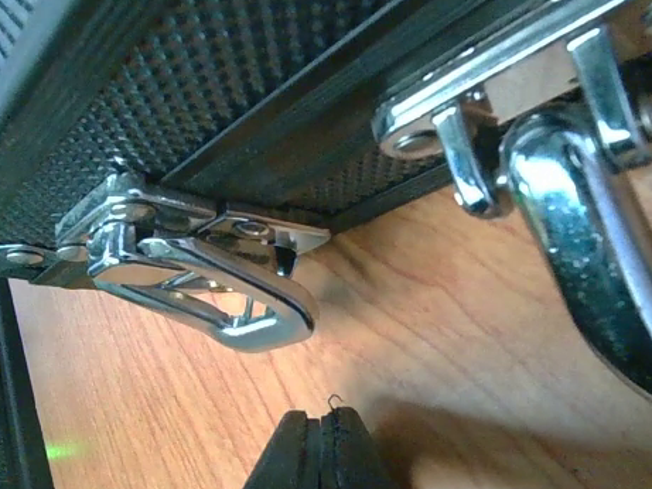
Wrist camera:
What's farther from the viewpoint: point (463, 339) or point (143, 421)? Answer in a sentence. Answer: From the camera's viewpoint, the farther of point (463, 339) and point (143, 421) is point (143, 421).
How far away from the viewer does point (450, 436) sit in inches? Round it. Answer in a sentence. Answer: Point (450, 436) is at a depth of 3 in.
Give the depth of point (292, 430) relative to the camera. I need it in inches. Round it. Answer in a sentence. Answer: Along the camera's viewing axis, point (292, 430) is 3 in out.
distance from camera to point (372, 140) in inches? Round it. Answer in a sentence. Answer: The estimated depth of point (372, 140) from the camera is 3 in.
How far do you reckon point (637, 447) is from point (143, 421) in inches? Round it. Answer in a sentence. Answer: The segment joining point (637, 447) and point (143, 421) has a length of 5 in.
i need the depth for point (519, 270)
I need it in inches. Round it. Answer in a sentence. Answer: The estimated depth of point (519, 270) from the camera is 3 in.
